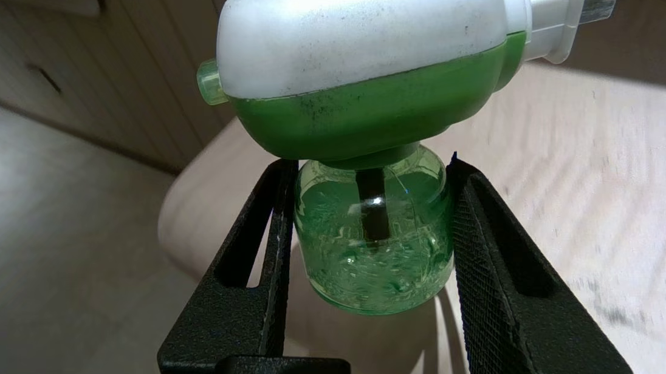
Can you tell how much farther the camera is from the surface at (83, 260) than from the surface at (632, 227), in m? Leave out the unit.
1.005

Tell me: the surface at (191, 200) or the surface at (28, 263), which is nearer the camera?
surface at (191, 200)

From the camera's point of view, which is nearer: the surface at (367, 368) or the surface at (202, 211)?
surface at (367, 368)

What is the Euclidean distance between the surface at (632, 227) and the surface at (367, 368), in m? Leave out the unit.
0.138

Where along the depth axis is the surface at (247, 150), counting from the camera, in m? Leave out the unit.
0.247

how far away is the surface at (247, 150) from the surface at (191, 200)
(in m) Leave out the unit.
0.045

